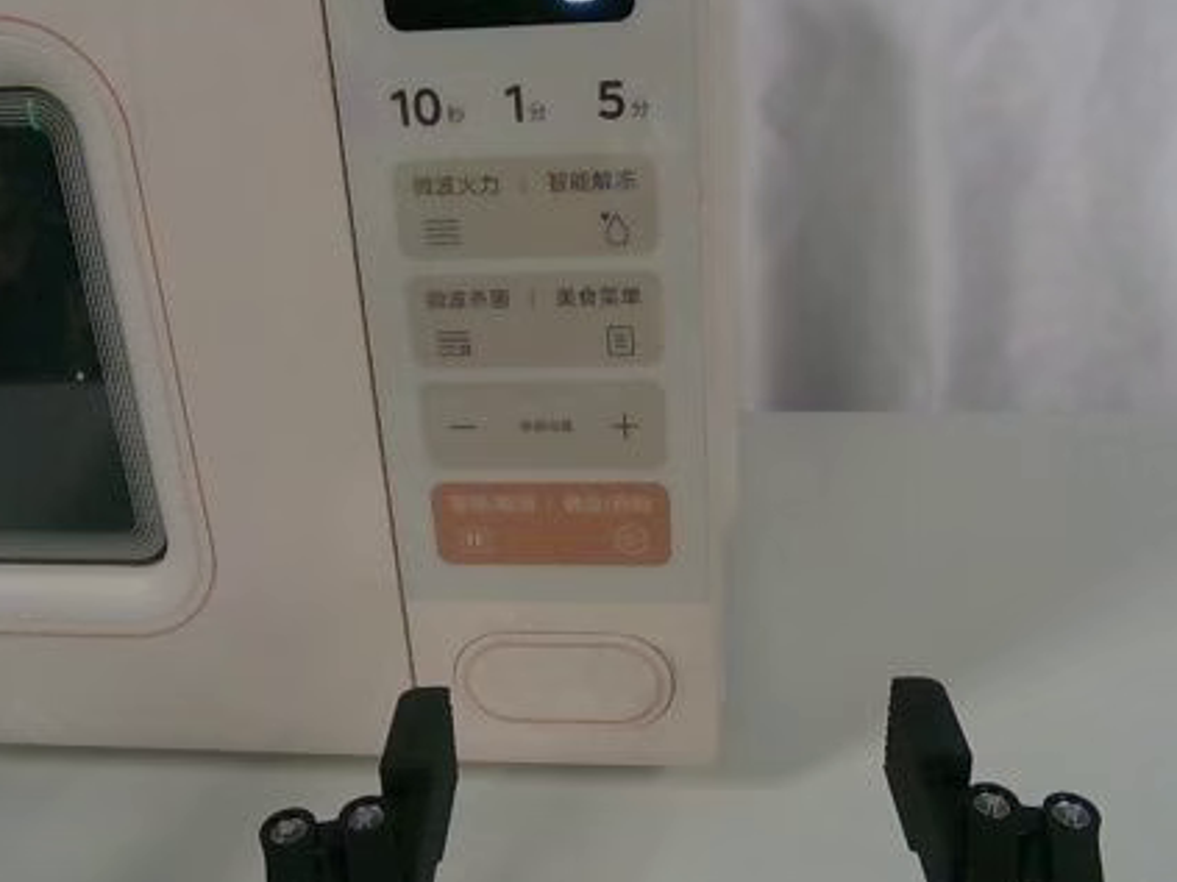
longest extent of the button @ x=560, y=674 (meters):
0.057
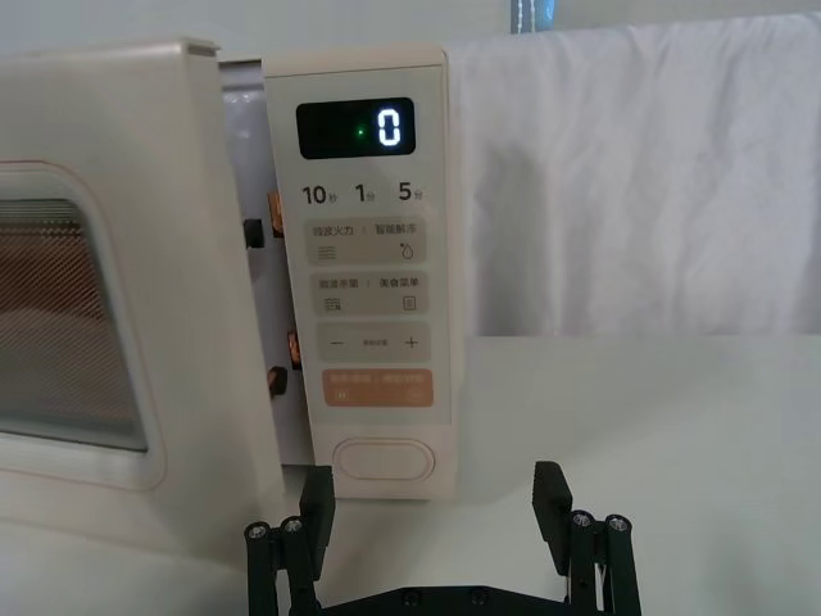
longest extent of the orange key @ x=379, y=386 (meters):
0.059
